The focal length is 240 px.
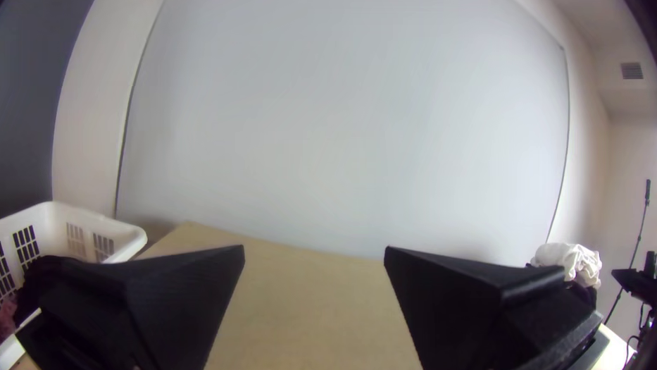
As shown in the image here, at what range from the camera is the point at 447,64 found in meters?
0.650

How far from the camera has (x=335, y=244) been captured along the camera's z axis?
0.698 metres

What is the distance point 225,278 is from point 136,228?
1.444 feet

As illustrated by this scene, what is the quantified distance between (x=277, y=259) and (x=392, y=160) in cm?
41.6

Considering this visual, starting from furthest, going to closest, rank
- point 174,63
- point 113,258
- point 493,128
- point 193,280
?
point 493,128
point 174,63
point 113,258
point 193,280

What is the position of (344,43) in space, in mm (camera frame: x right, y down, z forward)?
(51, -401, 605)

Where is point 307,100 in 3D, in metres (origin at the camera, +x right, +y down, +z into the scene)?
(-0.054, -0.226, 0.621)

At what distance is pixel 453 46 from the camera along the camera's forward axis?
641mm

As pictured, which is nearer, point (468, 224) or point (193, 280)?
point (193, 280)

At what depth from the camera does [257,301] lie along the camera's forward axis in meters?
0.321

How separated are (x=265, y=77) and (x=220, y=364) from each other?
63.6cm

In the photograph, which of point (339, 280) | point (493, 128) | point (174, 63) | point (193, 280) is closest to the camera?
point (193, 280)

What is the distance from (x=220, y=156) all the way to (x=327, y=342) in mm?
538

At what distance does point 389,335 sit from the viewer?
30.6cm

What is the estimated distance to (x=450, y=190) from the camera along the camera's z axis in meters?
0.720

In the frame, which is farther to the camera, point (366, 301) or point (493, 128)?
point (493, 128)

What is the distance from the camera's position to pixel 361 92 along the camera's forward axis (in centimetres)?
63.5

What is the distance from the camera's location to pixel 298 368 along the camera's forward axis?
21.4 cm

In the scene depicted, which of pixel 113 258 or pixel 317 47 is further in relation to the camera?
pixel 317 47

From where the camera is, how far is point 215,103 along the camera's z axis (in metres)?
0.590

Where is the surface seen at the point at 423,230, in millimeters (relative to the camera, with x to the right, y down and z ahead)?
(307, 142, 730)

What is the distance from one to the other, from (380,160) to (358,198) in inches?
4.88

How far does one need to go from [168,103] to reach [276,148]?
36.0 cm
